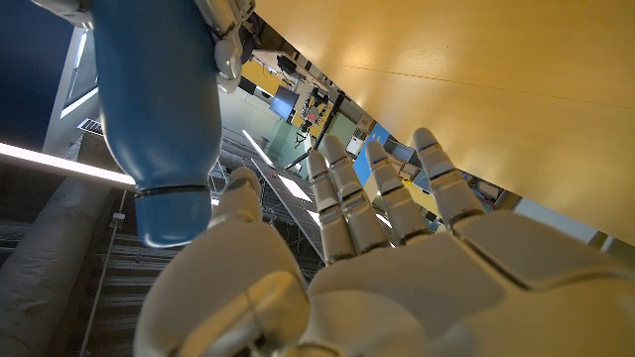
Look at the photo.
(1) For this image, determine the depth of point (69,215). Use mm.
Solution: Approximately 2105 millimeters
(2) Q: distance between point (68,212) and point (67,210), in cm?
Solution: Approximately 3.0 centimeters
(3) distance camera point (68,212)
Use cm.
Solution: Approximately 212.2 centimeters
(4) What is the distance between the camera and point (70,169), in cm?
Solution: Approximately 218.1 centimeters
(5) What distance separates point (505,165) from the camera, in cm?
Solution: Approximately 81.1 centimeters
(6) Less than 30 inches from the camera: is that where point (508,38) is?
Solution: Yes
